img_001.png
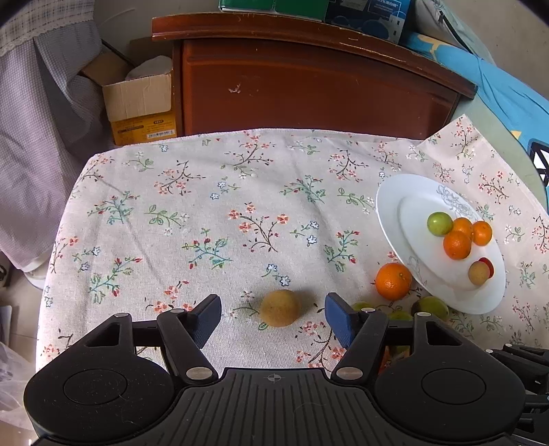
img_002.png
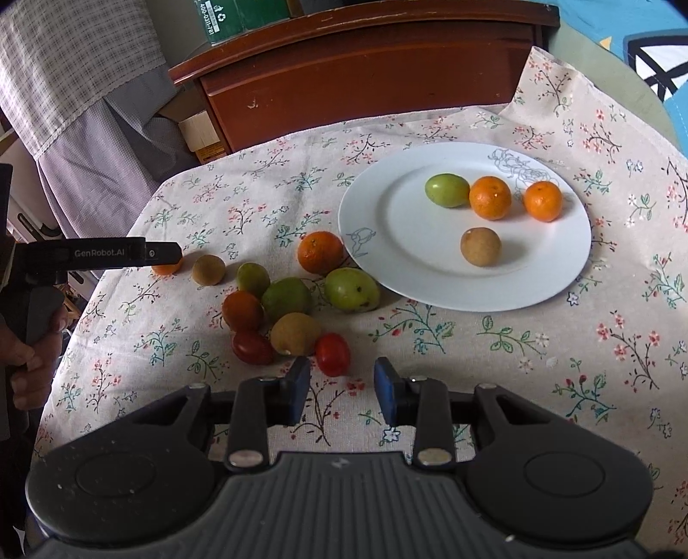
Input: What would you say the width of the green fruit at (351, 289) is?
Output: 3.6 cm.
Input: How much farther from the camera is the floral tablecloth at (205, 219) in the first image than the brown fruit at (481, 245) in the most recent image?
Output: 4.4 cm.
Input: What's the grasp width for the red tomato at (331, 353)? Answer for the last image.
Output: 2.1 cm.
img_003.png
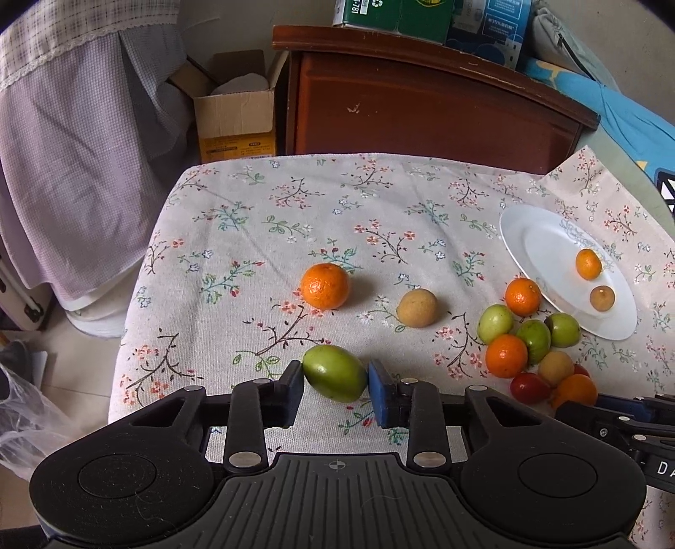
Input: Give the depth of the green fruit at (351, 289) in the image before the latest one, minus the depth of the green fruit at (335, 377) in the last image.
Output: 5.8 cm.
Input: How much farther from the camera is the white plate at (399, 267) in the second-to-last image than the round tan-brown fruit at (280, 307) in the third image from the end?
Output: 4.5 cm.
